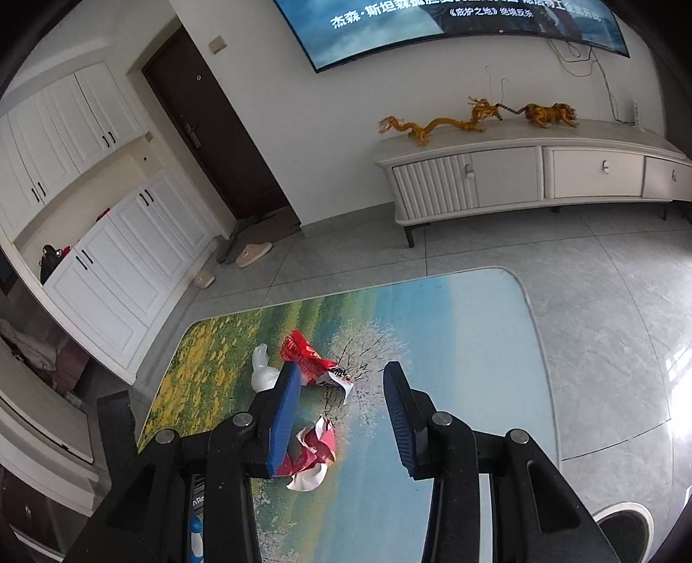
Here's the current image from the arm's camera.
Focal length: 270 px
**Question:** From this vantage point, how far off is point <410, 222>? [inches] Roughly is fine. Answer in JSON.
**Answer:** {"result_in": 40}

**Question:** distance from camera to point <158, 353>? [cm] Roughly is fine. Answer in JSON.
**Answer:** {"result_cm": 143}

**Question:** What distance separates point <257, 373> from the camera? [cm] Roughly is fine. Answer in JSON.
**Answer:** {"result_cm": 28}

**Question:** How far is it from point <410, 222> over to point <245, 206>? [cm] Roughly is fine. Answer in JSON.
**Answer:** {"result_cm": 170}

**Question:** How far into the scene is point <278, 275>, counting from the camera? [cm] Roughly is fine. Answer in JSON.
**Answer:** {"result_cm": 140}

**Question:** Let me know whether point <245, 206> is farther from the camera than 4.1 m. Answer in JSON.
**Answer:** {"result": false}

